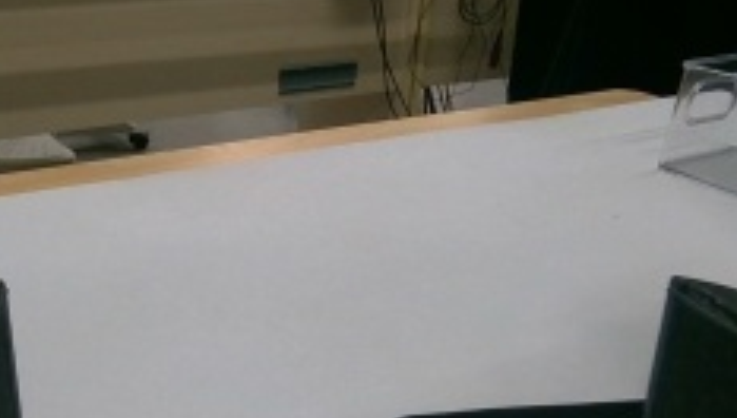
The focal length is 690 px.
<question>Which is at less depth: pixel <479, 207> or pixel <485, 258>? Tell me briefly.</question>
<answer>pixel <485, 258></answer>
<question>Between pixel <453, 296> and pixel <137, 188>, which is nearer the lens? Tell me briefly.</question>
<answer>The closer one is pixel <453, 296>.</answer>
<question>distance from pixel <668, 42> to pixel <507, 235>? Tell me briefly.</question>
<answer>That's roughly 56.8 inches.</answer>
